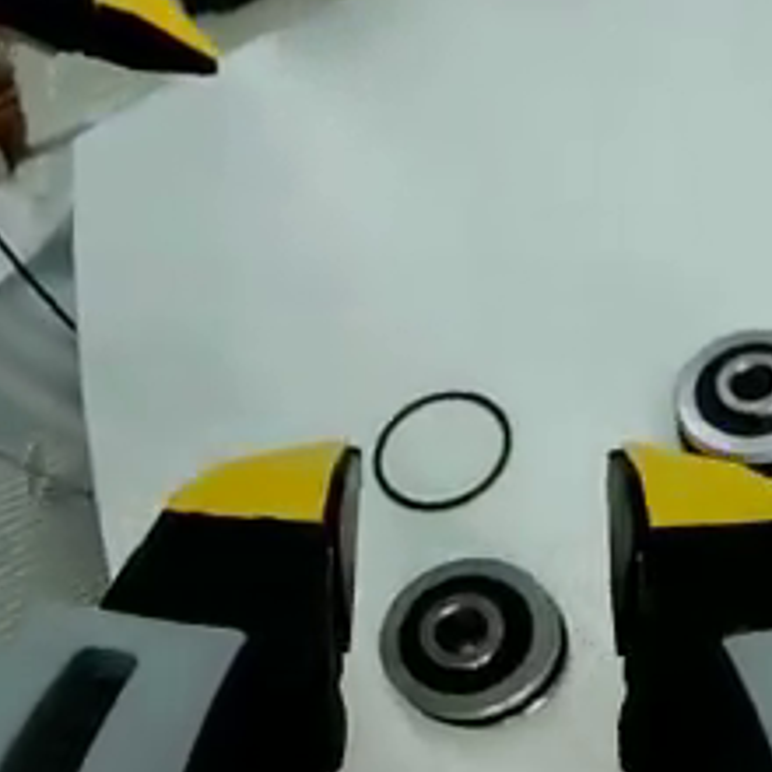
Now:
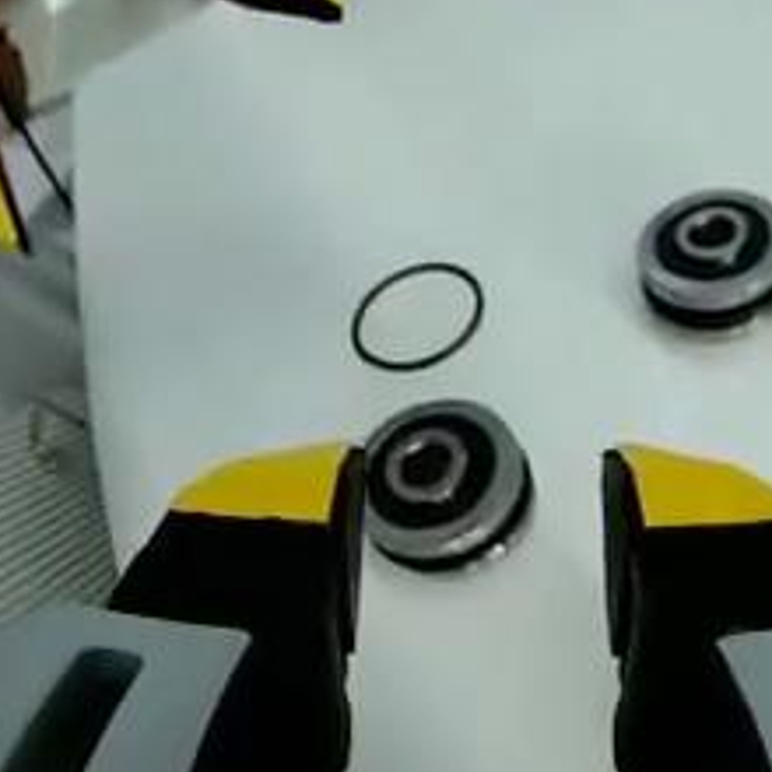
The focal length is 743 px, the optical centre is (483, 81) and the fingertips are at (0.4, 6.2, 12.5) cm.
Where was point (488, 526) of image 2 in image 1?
[526, 690]
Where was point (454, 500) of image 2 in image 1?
[491, 666]
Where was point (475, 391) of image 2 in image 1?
[507, 541]
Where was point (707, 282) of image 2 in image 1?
[749, 437]
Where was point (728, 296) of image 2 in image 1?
[771, 450]
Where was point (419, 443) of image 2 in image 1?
[453, 607]
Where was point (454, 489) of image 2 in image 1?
[491, 657]
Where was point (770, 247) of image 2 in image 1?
out of view
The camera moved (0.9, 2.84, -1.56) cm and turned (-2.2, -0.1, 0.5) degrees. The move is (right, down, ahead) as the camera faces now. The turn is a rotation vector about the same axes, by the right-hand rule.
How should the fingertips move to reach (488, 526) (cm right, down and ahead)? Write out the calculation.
Match in image 1: (526, 690)
Lens distortion: too large to triangulate
Estimated depth ≈ 13.6 cm
Right of the camera ≈ 0.1 cm
Down from the camera ≈ 9.4 cm
Offset = (right, down, depth) - fingertips = (0.1, 9.4, 13.6) - (0.4, 6.2, 12.5) = (-0.3, 3.2, 1.1) cm
Would closing now pinch that exact spot? no
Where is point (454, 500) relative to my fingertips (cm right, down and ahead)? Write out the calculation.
Match in image 1: (491, 666)
Lens distortion: too large to triangulate
Estimated depth ≈ 14.0 cm
Right of the camera ≈ -0.6 cm
Down from the camera ≈ 8.9 cm
Offset = (right, down, depth) - fingertips = (-0.6, 8.9, 14.0) - (0.4, 6.2, 12.5) = (-1.0, 2.7, 1.5) cm
Would closing now pinch that exact spot? no
